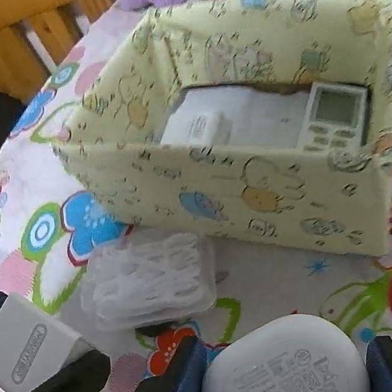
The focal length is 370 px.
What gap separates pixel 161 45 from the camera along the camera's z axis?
300 millimetres

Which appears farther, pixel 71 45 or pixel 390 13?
pixel 71 45

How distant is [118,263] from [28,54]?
760 millimetres

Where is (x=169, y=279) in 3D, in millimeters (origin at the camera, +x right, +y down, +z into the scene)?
(-17, 52, 230)

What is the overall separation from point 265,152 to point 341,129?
11.4 centimetres

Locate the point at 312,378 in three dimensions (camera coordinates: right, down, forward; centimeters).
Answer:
(3.2, 5.2, 9.3)

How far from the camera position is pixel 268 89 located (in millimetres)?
318

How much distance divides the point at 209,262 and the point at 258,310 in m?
0.045

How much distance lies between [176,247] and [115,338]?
0.261ft

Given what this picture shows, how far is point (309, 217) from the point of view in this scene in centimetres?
18.9

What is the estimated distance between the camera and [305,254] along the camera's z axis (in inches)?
9.21

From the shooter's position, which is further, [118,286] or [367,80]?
[367,80]

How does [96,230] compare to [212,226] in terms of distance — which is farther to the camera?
[96,230]

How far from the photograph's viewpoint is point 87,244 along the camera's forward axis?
0.983ft

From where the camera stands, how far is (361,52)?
245 millimetres

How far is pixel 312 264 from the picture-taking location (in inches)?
9.00

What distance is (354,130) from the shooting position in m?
0.244
